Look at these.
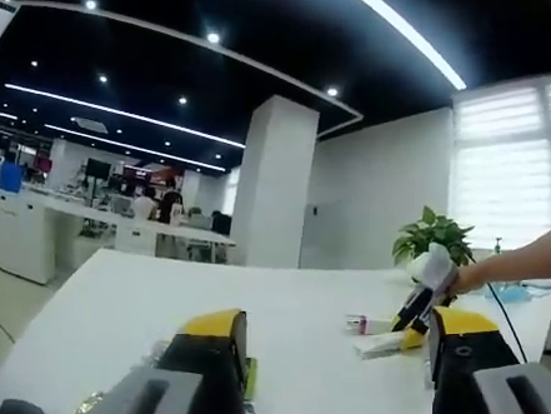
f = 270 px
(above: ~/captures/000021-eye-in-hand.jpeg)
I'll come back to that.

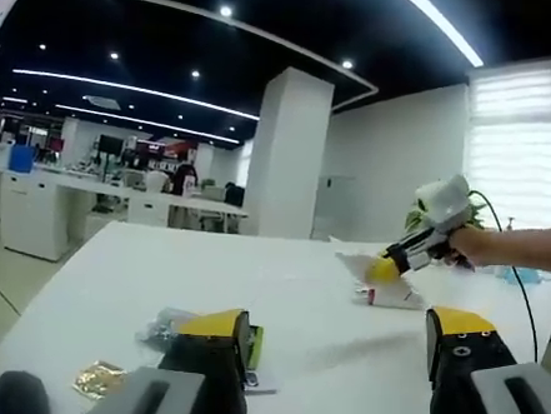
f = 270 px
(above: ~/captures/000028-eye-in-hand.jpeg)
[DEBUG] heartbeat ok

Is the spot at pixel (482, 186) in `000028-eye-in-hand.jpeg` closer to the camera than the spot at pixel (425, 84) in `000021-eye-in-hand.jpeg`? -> Yes
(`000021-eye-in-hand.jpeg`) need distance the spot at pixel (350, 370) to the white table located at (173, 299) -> 0.43 m
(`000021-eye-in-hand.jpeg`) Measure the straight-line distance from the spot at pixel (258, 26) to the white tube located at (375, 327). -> 2.73 m
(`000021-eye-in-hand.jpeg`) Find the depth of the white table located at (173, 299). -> 0.57 m
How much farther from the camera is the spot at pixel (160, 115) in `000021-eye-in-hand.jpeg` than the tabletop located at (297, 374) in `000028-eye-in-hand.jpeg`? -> 4.29 m
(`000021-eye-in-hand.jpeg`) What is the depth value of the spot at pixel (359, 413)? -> 0.23 m
